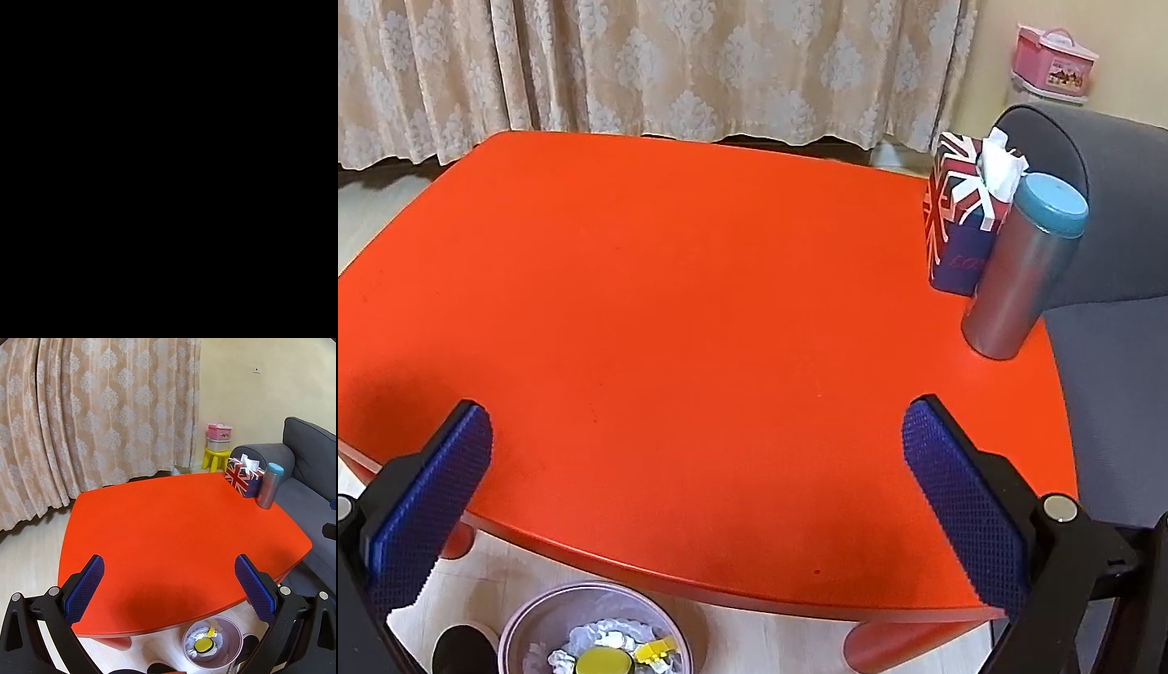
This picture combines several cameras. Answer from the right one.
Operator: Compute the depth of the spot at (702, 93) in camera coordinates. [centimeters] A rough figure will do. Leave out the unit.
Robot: 122
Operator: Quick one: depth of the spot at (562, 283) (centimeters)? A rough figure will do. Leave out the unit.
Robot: 45
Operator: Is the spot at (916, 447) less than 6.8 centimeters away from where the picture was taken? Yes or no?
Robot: no
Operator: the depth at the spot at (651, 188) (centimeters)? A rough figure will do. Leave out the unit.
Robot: 56
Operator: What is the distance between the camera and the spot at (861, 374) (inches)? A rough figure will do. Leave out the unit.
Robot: 16
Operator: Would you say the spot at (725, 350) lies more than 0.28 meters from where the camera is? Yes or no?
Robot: yes
